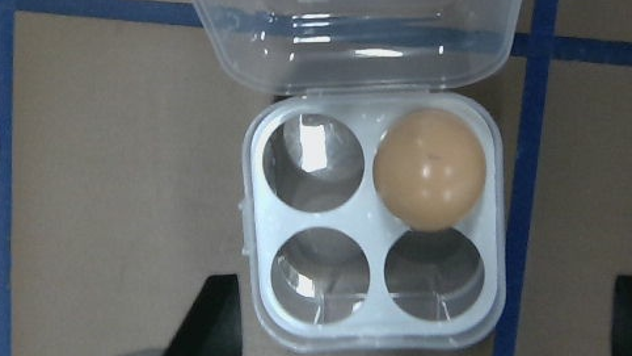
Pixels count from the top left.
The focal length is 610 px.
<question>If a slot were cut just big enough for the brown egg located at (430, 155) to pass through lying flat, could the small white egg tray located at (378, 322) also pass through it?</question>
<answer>No</answer>
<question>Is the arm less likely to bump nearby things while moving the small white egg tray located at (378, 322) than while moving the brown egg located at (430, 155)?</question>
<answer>No</answer>
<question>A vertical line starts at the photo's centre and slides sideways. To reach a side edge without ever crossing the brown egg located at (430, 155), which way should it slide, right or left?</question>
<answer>Left</answer>
